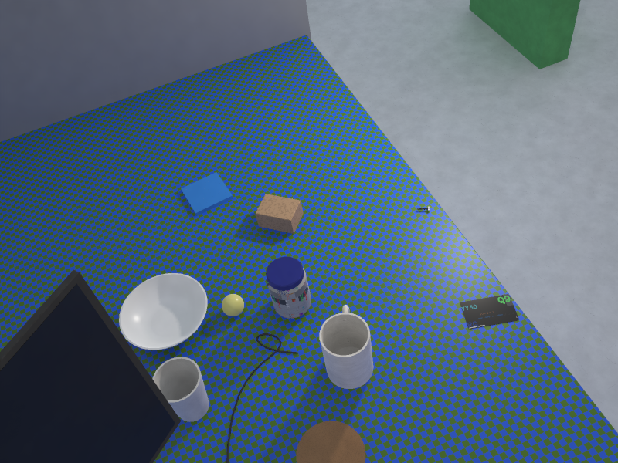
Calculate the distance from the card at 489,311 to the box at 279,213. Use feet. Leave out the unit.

1.4

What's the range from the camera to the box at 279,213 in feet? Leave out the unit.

4.0

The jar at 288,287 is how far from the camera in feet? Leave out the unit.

3.4

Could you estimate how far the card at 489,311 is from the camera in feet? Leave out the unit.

3.6

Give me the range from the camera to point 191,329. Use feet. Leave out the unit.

3.7

